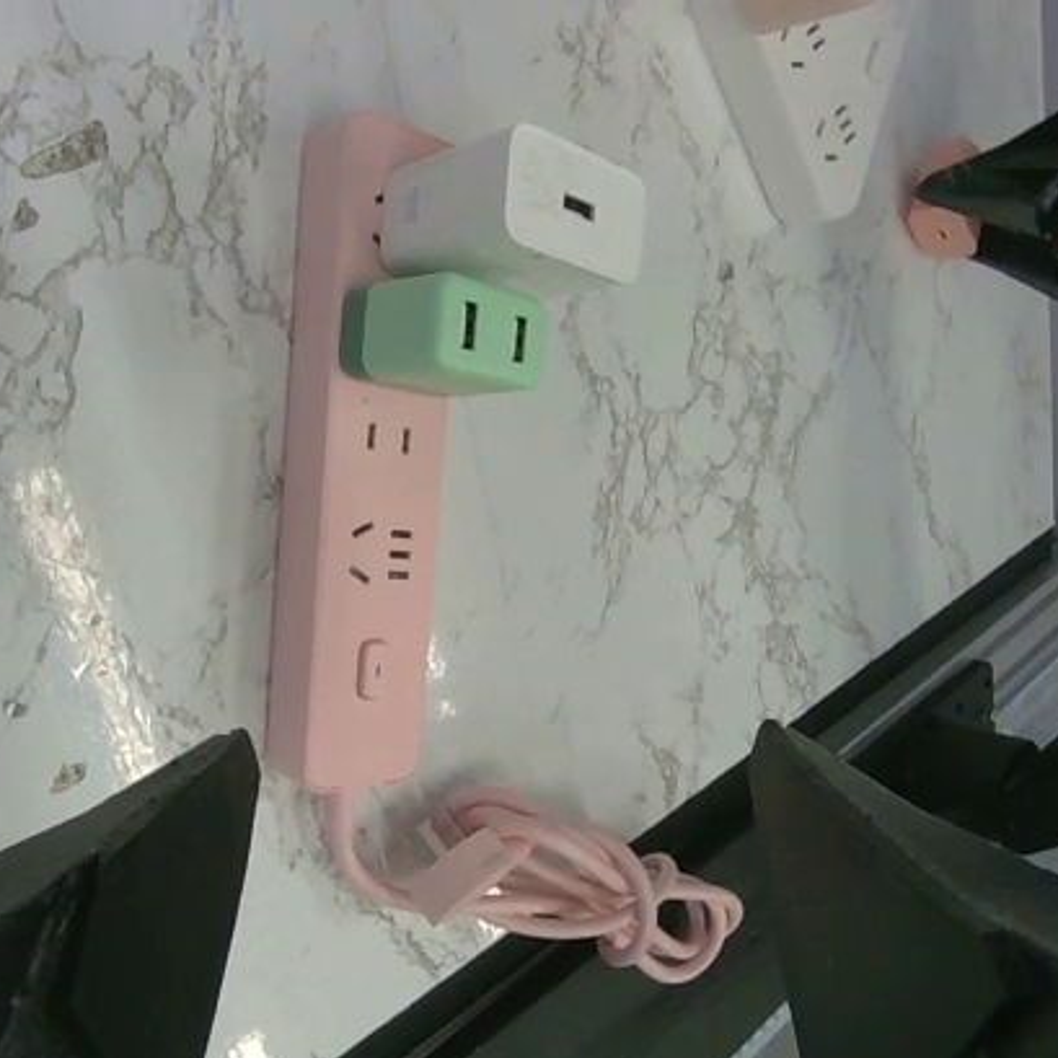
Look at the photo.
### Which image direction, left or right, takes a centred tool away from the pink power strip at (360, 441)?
Right.

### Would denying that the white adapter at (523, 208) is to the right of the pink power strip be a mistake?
Yes.

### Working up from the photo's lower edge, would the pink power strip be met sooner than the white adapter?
Yes.

